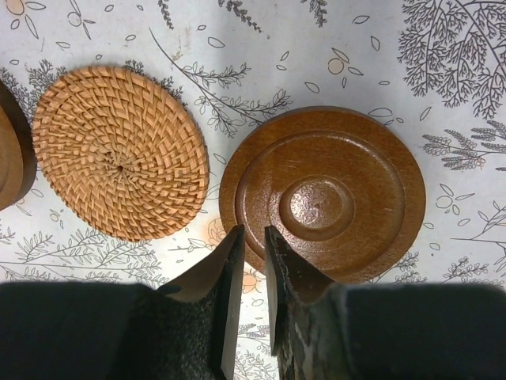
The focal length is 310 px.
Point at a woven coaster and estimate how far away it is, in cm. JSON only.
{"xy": [120, 150], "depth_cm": 17.5}
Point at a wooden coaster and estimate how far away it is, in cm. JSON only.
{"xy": [324, 174], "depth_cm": 16.1}
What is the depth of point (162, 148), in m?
0.171
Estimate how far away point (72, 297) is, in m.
0.033
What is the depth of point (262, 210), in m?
0.175
